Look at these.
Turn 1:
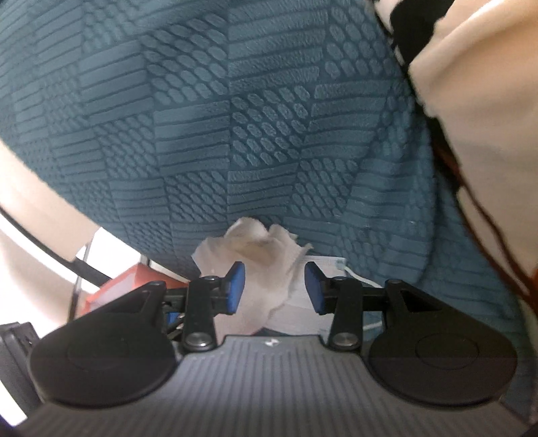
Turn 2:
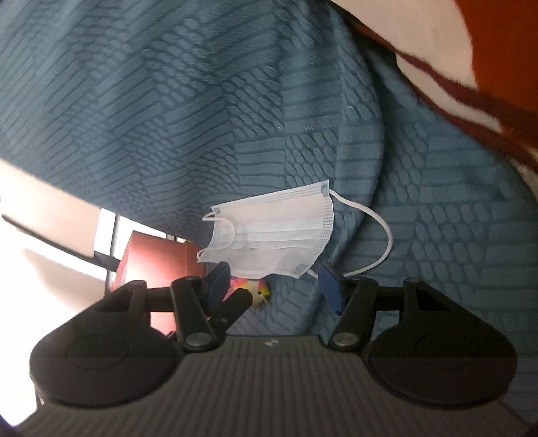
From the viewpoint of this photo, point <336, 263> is 7.7 in away.
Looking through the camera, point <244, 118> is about 8.4 in away.
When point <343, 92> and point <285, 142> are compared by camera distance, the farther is point <285, 142>.
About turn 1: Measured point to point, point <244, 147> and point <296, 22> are 4.2 in apart.
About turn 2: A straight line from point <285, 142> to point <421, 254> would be 6.0 in long.
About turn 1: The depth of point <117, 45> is 5.0 in.
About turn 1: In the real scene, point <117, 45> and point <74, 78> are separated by 2.2 in, point to point.
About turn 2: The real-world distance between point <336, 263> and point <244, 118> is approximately 5.8 in.
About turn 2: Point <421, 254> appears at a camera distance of 5.7 in.
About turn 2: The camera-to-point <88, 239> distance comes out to 16.5 in.
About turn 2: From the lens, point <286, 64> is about 6.9 in away.
